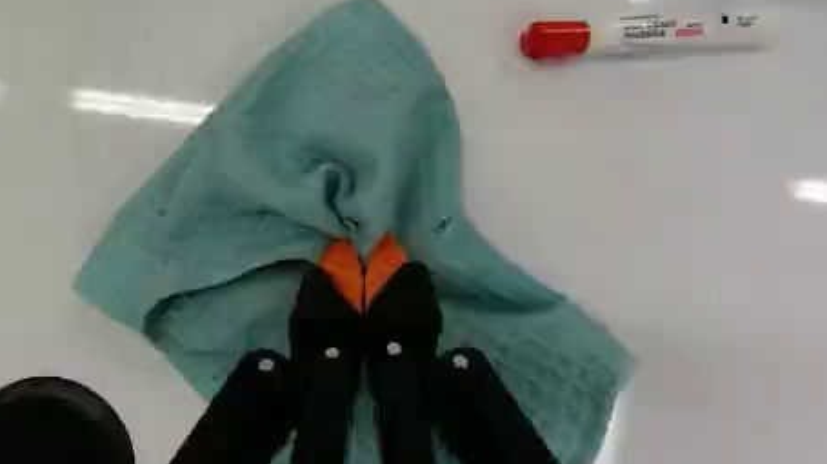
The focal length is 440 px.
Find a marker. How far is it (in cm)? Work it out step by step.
Position in the image: (631, 35)
Endpoints: (520, 42), (759, 27)
Size in pixels = sqrt((759 - 520)^2 + (42 - 27)^2) = 239 px
Physical size ≈ 11.2 cm
Distance = focal length * physical size / size in pixels = 440 * 11.2 / 239 = 20.6 cm
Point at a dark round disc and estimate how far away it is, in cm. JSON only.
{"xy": [46, 450], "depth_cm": 21.0}
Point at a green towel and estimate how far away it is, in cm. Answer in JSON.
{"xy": [180, 266], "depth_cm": 18.8}
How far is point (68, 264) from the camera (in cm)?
21.6
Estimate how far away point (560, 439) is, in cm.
18.2
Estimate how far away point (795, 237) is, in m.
0.211
